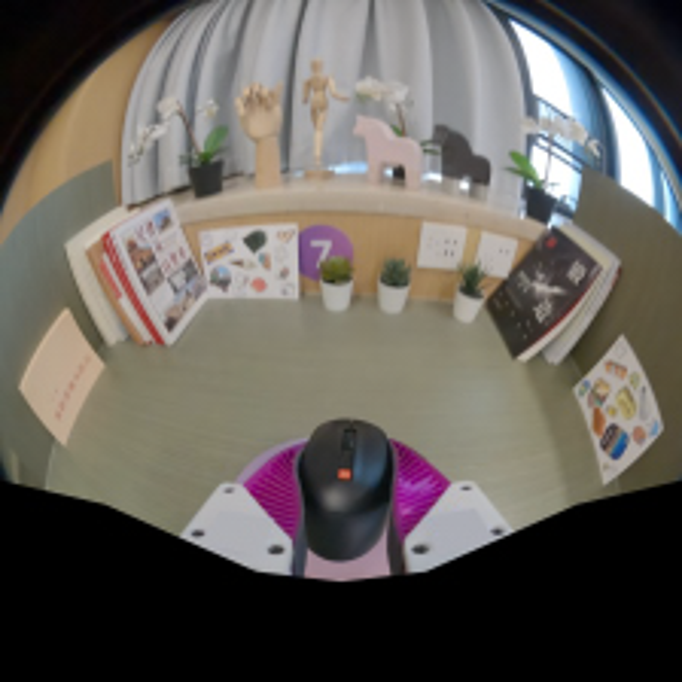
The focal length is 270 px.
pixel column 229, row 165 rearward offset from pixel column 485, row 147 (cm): 17.5
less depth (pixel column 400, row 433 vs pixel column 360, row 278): pixel column 400, row 433
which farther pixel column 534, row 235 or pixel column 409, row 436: pixel column 534, row 235
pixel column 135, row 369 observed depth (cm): 37.5
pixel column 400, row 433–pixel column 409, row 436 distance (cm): 1.2
